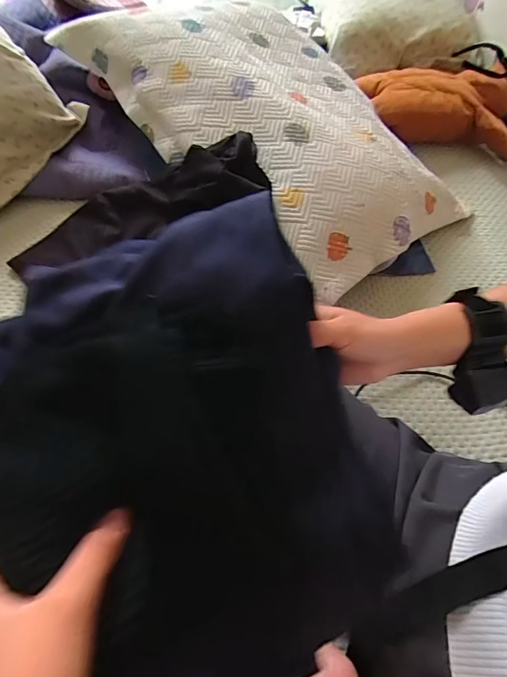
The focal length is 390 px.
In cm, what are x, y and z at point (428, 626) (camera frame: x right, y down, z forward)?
(14.5, 23.9, 33.8)

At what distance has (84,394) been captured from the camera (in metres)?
0.241

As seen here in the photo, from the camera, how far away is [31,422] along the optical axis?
0.755 feet

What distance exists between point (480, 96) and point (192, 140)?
70.7 cm

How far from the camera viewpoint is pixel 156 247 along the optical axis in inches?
10.29

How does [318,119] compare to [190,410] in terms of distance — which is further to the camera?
[318,119]

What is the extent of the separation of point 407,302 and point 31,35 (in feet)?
2.986

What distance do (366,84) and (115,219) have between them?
0.641m

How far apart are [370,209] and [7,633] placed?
61.7 cm

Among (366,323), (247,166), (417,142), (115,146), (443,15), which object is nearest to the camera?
(366,323)

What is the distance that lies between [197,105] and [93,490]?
614mm

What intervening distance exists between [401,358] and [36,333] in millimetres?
270

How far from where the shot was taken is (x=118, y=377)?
24.7 centimetres

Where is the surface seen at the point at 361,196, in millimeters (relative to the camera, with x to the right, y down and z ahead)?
(166, -218, 604)

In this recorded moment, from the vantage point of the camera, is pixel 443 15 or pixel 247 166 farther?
pixel 443 15

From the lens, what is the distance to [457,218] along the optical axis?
29.55 inches

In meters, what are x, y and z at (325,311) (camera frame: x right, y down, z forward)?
(0.057, -0.021, 0.314)

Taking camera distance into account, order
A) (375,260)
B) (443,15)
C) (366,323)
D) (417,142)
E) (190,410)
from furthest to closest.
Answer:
(443,15) → (417,142) → (375,260) → (366,323) → (190,410)

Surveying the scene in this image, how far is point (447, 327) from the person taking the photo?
1.066ft

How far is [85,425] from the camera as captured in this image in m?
0.240

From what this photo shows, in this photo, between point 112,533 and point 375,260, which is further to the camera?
point 375,260

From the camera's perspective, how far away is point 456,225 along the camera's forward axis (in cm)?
75.6

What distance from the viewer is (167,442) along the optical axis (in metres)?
0.251
